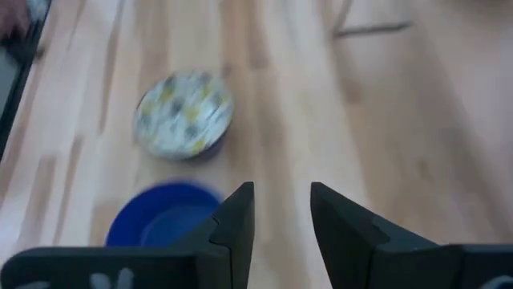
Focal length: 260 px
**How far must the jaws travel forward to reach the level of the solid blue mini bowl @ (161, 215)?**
Approximately 142 mm

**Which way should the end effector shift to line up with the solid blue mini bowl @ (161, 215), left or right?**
Left

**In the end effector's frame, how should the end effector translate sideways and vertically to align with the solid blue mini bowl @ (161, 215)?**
Left by 115 mm / down by 115 mm

